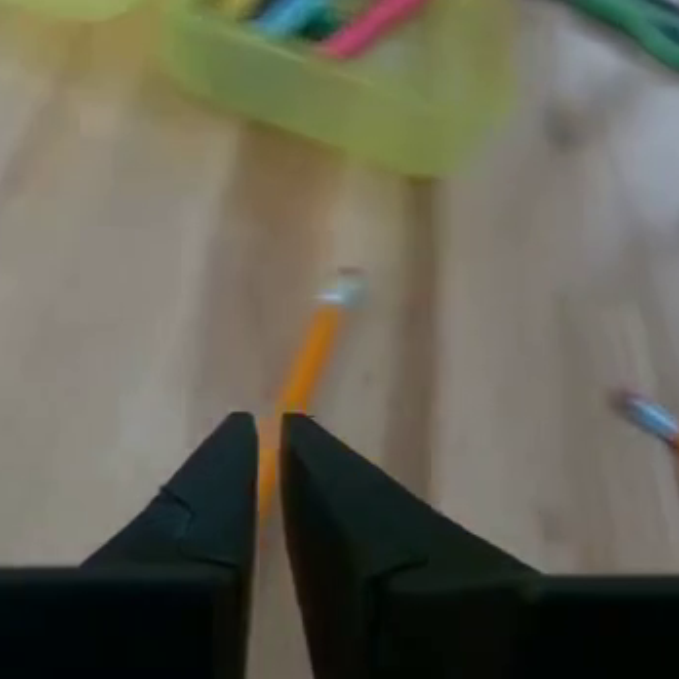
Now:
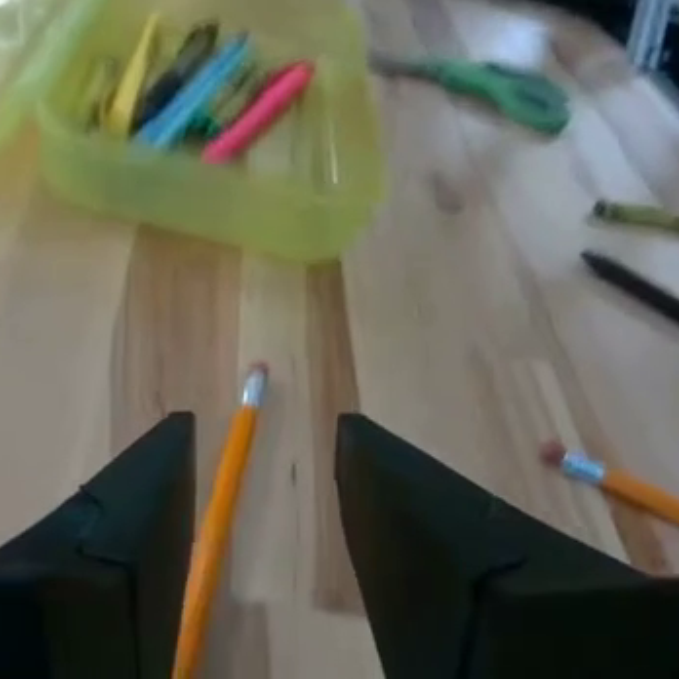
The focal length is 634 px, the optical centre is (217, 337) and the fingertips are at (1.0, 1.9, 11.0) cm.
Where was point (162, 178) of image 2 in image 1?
[279, 70]
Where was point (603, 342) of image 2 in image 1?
out of view
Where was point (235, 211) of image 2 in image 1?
[344, 116]
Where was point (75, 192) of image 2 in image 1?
[188, 76]
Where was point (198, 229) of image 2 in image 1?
[305, 129]
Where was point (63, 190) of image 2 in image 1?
[176, 72]
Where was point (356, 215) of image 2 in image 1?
[465, 134]
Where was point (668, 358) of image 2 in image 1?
out of view
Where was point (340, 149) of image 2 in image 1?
[461, 63]
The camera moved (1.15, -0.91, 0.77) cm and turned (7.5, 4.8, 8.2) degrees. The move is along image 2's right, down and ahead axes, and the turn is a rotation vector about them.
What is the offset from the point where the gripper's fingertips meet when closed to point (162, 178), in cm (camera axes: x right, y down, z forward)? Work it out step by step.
Match in image 1: (279, 70)
Lens distortion: small
Without the rotation = (279, 70) rotated by (-7.5, -4.8, -8.2) degrees = (193, 161)
Parallax in x = 193 - 162 = 31 px
Pixels from centre = 193 - 217 = -24 px
Depth = (focal length * move right - pixels from centre * move ahead) / parallax = (634 * 1.15 - (-24) * 0.77) / 31 = (729.1 - (-18.48)) / 31 = 747.58 / 31 = 24.1 cm
Right of the camera = (x - centre x) * depth / focal length = (162 - 217) * 24.1 / 634 = -2.1 cm
Down from the camera = (y - centre y) * depth / focal length = (178 - 337) * 24.1 / 634 = -6.0 cm
Offset = (right, down, depth) - fingertips = (-2.1, -6.0, 24.1) - (1.0, 1.9, 11.0) = (-3.1, -7.9, 13.1) cm
Between the fingers? no
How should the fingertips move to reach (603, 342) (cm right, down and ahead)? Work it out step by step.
Match in image 1: out of view, so can't triangulate
Depth ~ 28.3 cm
Right of the camera ~ 17.4 cm
Down from the camera ~ 0.2 cm
Offset = (right, down, depth) - fingertips = (17.4, 0.2, 28.3) - (1.0, 1.9, 11.0) = (16.4, -1.7, 17.3) cm
Between the fingers? no
